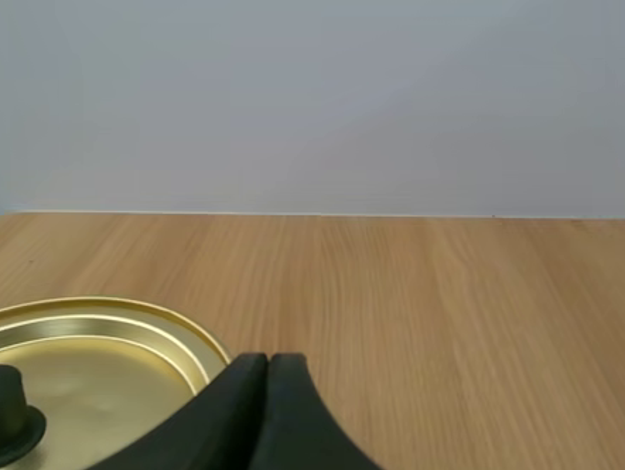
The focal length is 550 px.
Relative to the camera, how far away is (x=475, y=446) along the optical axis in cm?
27.5

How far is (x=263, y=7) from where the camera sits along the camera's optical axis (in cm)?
41.7

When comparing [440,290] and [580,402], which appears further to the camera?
[440,290]

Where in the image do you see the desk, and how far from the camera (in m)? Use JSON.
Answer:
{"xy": [506, 322], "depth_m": 0.361}

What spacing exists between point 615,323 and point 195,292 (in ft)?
0.951

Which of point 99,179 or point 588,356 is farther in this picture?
point 99,179

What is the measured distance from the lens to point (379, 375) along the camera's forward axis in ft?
1.056

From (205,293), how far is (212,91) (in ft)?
0.554

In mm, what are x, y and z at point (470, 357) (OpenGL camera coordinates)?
(97, -75, -333)

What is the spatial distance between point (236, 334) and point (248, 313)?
22mm

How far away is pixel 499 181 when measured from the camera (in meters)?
0.478

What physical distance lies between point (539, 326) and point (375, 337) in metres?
0.110

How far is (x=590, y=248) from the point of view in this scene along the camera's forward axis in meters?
0.439

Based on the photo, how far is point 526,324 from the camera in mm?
358

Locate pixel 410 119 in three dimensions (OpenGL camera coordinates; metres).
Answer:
(0.082, 0.096, -0.455)

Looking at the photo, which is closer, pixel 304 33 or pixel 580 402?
pixel 580 402

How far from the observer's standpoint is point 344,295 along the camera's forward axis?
1.296 feet

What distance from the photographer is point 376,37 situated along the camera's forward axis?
423 mm
